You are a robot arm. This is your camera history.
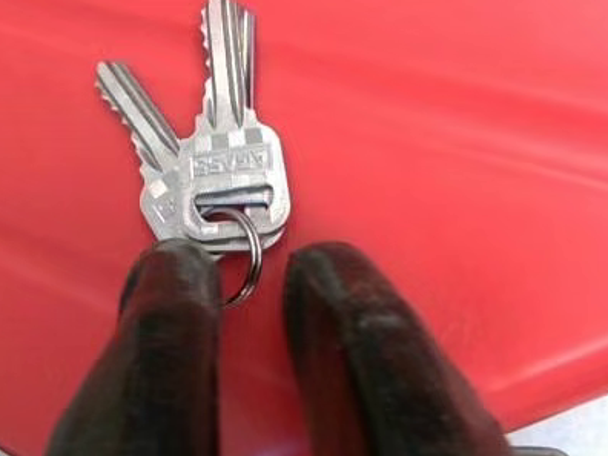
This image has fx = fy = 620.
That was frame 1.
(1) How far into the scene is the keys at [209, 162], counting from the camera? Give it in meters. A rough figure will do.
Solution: 0.11
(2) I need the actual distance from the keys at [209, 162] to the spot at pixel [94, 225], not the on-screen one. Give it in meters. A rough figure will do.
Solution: 0.03
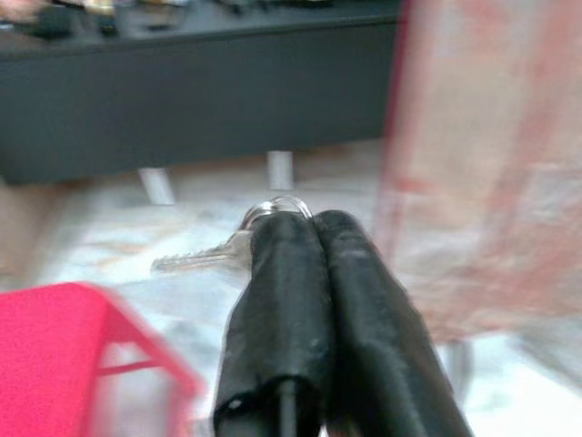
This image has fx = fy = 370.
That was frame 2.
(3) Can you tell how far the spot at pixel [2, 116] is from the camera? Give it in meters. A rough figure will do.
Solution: 0.85
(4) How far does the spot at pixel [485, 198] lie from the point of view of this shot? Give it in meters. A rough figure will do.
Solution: 0.41
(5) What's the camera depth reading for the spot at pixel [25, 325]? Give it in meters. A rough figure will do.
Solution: 0.40
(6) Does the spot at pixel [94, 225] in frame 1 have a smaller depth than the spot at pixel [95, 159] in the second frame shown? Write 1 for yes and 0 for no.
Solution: 1
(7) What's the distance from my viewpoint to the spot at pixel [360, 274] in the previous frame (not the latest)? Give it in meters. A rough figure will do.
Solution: 0.08
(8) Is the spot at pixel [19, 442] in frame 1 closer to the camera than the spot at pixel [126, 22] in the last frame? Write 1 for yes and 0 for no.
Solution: 1
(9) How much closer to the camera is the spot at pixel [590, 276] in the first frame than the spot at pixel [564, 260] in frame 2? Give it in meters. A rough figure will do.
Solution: 0.43
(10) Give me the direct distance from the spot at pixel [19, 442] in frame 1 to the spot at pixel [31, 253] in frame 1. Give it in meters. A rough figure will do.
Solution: 0.04
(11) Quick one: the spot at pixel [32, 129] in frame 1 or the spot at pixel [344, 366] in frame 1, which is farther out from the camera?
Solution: spot at pixel [32, 129] in frame 1
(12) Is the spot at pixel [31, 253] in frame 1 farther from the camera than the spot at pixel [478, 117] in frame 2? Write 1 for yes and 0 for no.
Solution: 0
